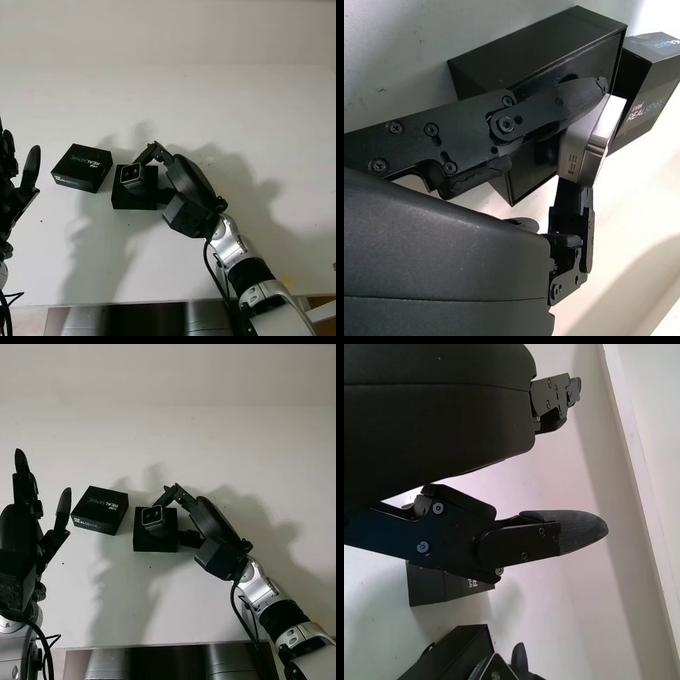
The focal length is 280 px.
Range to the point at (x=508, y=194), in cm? 16.3
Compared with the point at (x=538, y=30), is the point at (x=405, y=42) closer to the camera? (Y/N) Y
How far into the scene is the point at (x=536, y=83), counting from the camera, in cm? 12.6
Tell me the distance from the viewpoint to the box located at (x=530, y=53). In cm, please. 13.1
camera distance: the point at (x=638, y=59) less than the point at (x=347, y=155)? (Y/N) N
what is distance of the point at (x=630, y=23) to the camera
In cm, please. 20.7
